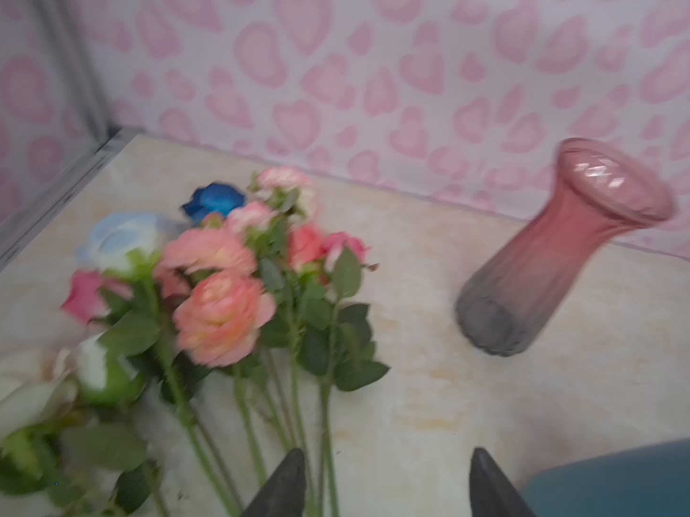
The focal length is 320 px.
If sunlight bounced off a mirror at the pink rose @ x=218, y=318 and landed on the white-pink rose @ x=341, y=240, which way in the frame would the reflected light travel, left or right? right
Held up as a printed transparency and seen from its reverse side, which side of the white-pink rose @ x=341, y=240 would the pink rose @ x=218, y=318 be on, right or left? right
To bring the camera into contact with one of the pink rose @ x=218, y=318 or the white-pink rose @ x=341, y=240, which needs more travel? the white-pink rose
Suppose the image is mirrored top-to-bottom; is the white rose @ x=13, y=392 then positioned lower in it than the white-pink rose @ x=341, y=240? no
